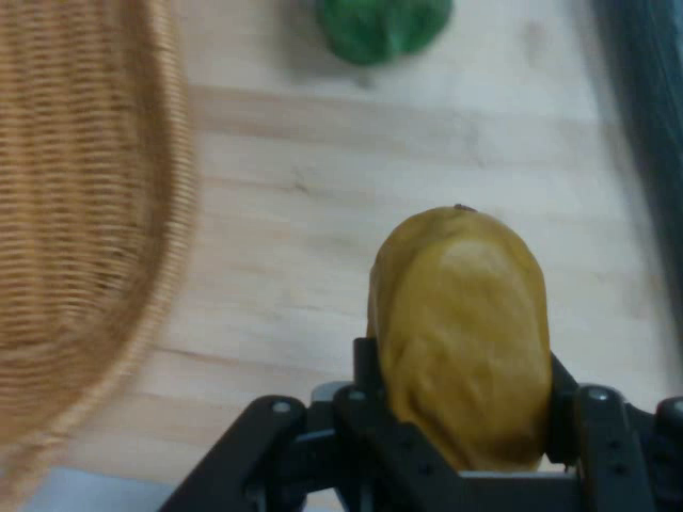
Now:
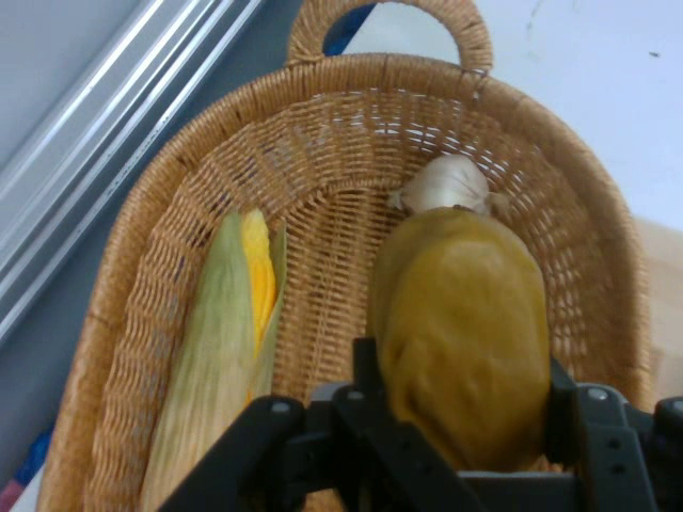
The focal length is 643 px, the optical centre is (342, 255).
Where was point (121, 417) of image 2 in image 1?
out of view
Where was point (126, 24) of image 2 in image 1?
out of view
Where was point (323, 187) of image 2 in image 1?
out of view
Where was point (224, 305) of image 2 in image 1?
out of view
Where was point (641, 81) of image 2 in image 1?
out of view
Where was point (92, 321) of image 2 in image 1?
out of view
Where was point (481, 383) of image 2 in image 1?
moved
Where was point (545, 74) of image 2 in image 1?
out of view
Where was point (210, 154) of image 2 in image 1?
out of view
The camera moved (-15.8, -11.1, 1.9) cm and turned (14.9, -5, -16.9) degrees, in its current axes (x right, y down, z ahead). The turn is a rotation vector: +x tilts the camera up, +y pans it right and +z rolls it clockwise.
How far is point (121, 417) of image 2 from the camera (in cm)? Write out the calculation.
In image 1: out of view, so can't triangulate
Depth by eye ≈ 32.7 cm
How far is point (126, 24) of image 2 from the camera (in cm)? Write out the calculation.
In image 1: out of view, so can't triangulate
Depth by eye ≈ 42.7 cm
